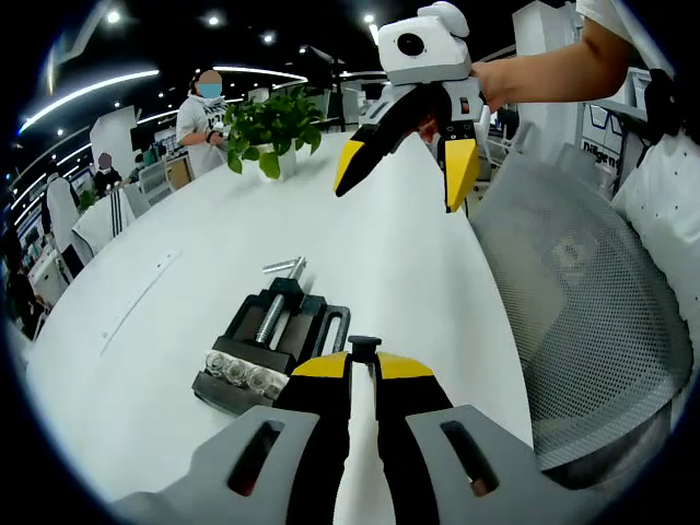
Depth-wise, of pixel 535,162 and pixel 318,228, the nearer is pixel 535,162.
From the viewpoint of this photo, pixel 388,221 is 43.8 cm away.
Measured point to point, pixel 388,221 and pixel 518,382 are 35.0 cm apart.
The picture puts pixel 540,144 at a depth of 152.2 cm.
From the camera's viewpoint, the farther of pixel 313,237 and pixel 518,382 is pixel 313,237.
Measured from the camera, pixel 341,311 is 25.6 cm away.
The actual distance between pixel 540,144 and pixel 318,228 is close to 235.9 cm.
The 3D distance between pixel 535,162 and pixel 341,311 comes to 35.9 cm.
